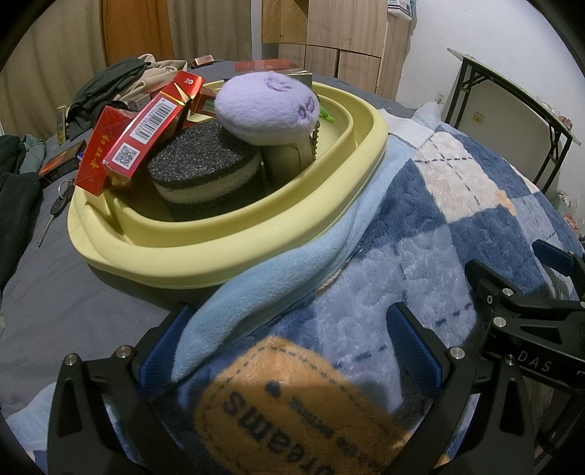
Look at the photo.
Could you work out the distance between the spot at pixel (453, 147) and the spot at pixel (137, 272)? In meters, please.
0.298 m.
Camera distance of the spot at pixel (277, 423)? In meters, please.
0.068 m.
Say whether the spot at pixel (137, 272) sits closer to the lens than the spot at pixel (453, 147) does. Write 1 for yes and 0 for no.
1
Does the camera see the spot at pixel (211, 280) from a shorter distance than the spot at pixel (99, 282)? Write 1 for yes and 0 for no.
1
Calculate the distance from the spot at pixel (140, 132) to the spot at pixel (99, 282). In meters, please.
0.099 m.
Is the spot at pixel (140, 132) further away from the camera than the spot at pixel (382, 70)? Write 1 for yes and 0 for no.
0
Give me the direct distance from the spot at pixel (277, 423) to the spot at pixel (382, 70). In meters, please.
1.901 m.
